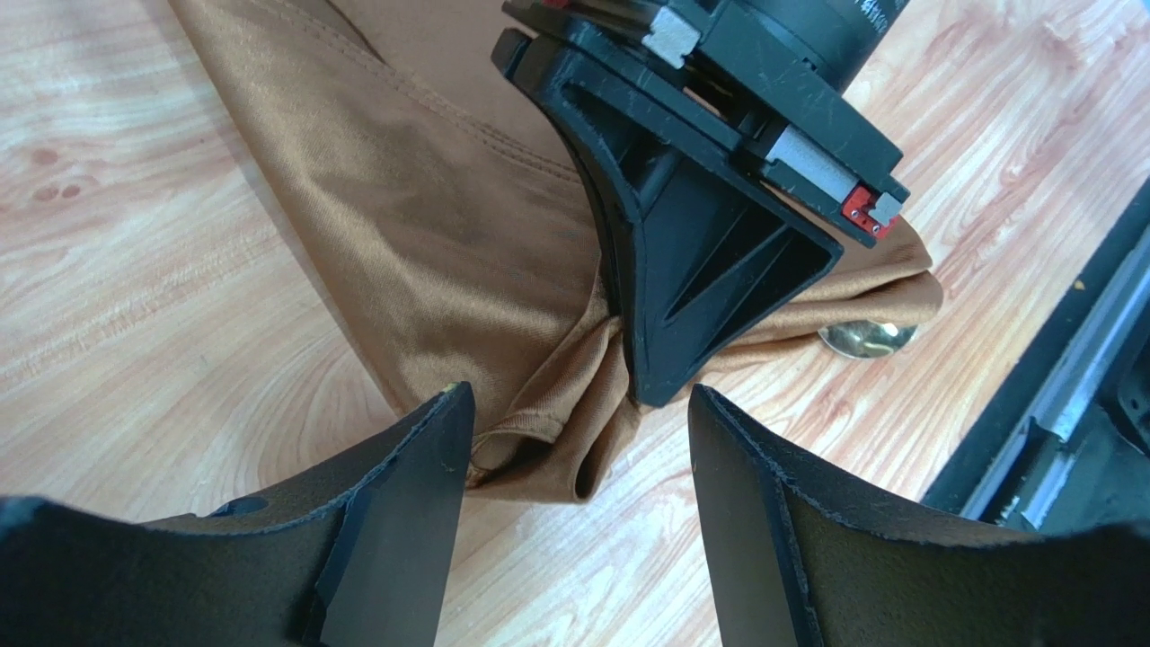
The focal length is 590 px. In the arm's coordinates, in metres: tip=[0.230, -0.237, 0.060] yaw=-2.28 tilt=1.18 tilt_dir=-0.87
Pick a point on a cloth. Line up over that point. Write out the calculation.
Cloth: at (413, 158)
Going straight down, the gripper lands at: (544, 416)
Gap right in the image ≈ -0.044 m
Gap up in the image ≈ 0.088 m
Image right, in the arm's axes = (cos(yaw), sin(yaw)) = (cos(-2.28), sin(-2.28)) = (-0.651, -0.759)
Image up, in the arm's axes = (-sin(yaw), cos(yaw)) = (0.759, -0.651)
Move = gap right × image right + gap up × image up = -0.044 × (-0.651, -0.759) + 0.088 × (0.759, -0.651) = (0.095, -0.024) m
Target = tip + move = (0.230, -0.237) + (0.095, -0.024) = (0.325, -0.261) m
Length of the move = √(0.095² + (-0.024)²) = 0.098 m
Already lined up (within 0.02 m)? 0.098 ≥ 0.02, so no
